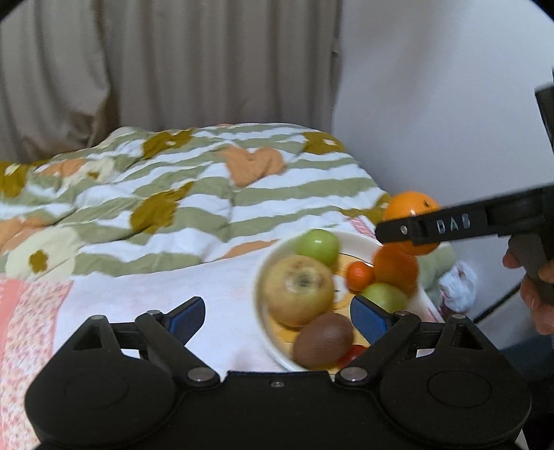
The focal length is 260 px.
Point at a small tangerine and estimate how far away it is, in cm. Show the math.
Pixel: (360, 275)
Endpoints: (346, 286), (369, 266)
Apparent size = √((369 - 346)² + (286 - 266)²) = 30 px
True size ≈ 3.5 cm
Depth = focal length · true size / apparent size = 260 · 3.5 / 30 = 30.3 cm
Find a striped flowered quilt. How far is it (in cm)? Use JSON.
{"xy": [208, 194], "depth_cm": 66.3}
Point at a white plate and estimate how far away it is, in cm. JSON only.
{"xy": [267, 346], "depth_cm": 21.4}
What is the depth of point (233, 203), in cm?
72.0
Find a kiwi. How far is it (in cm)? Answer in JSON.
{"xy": [322, 341], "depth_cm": 20.4}
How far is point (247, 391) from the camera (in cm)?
5.6
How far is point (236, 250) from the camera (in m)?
0.570
